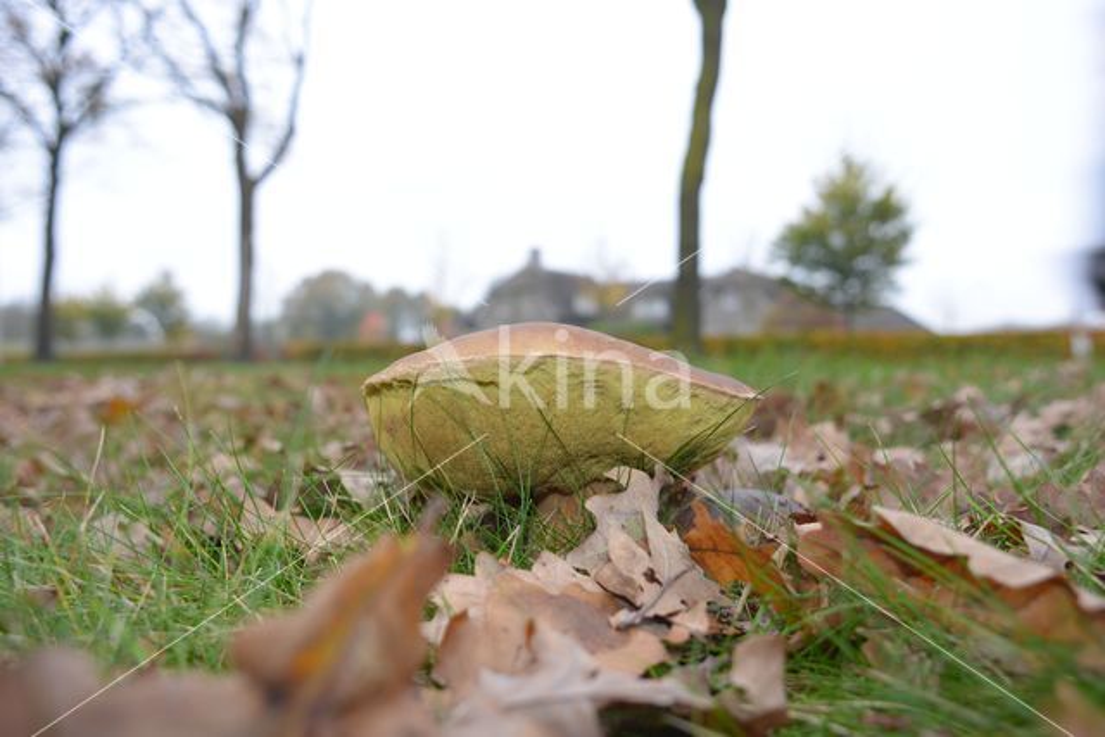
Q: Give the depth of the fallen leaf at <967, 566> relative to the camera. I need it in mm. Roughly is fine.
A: 346
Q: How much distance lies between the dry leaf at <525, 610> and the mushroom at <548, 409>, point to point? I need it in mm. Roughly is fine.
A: 73
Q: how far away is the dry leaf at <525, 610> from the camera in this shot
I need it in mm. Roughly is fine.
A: 361
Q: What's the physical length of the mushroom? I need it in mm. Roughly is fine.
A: 136
